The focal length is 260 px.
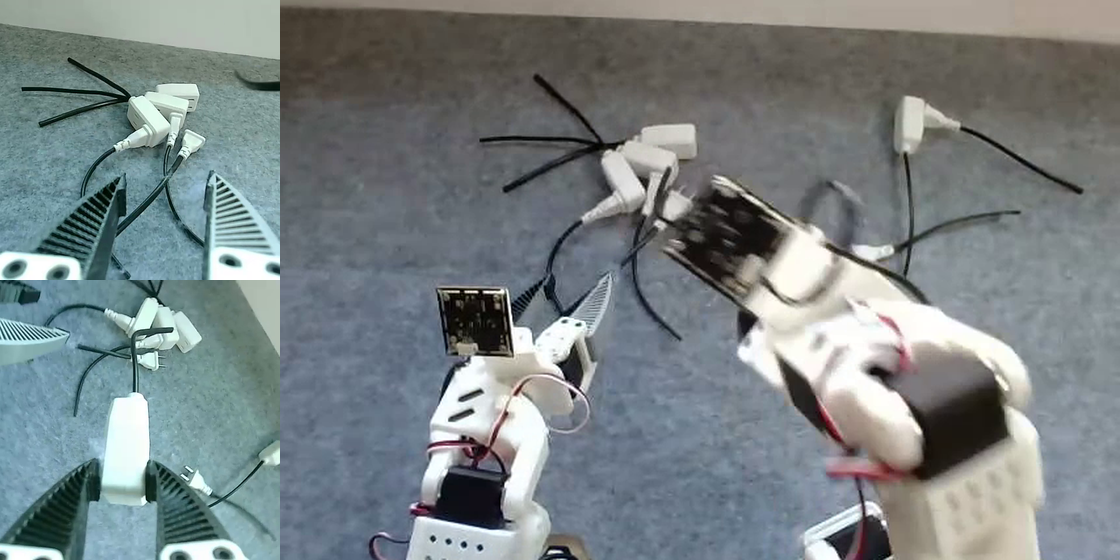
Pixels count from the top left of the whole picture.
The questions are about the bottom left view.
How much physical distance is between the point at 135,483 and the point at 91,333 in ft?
0.820

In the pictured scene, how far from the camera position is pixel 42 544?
0.250 feet

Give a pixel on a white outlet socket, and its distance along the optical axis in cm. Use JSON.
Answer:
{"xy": [126, 446], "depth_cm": 13.8}

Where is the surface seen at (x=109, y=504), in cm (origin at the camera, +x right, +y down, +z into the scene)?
(-3.5, 9.6, 29.8)

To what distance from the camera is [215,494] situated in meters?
0.354

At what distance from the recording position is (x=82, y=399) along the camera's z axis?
1.008 feet

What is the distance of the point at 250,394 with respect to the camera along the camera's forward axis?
41.5 cm

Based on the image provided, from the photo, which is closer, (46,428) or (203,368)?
(46,428)

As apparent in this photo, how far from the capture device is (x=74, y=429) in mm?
298

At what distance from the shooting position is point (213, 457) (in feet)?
1.198

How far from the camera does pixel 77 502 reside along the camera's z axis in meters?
0.097

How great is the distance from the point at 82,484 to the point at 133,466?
0.031 meters

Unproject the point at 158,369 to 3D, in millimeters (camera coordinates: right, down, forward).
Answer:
(25, -68, 355)

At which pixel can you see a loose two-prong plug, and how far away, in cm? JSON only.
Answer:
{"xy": [150, 362], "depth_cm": 33.8}

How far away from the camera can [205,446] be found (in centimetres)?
36.3

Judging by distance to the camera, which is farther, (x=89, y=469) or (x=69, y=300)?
(x=69, y=300)

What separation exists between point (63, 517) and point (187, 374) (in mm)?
316

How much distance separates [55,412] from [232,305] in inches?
13.13

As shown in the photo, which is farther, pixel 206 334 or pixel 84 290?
pixel 206 334
